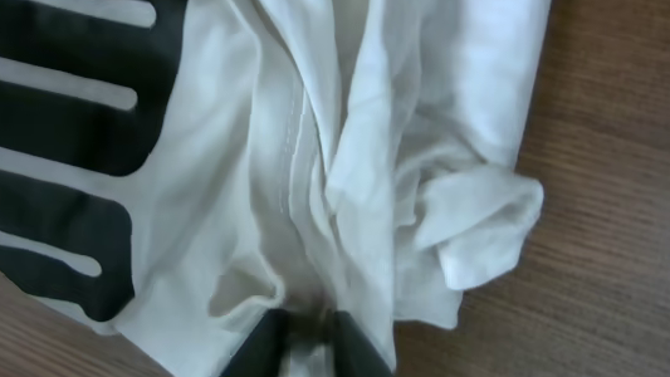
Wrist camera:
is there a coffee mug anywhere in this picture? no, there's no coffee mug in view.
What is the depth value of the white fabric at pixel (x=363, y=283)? 0.124 m.
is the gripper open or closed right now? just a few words partly open
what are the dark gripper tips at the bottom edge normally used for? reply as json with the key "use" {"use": "grasping and holding things"}
